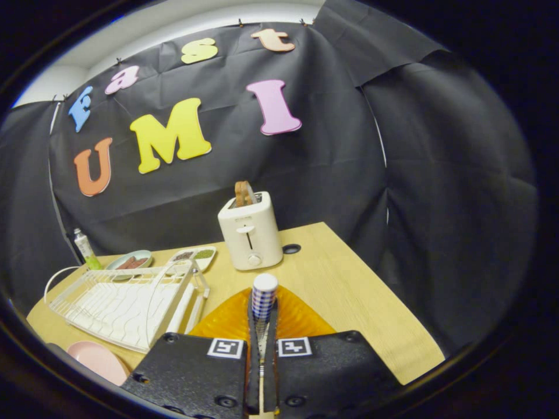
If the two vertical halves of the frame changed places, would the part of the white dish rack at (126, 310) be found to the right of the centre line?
Yes.
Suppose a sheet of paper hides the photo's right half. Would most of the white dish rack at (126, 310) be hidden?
No.
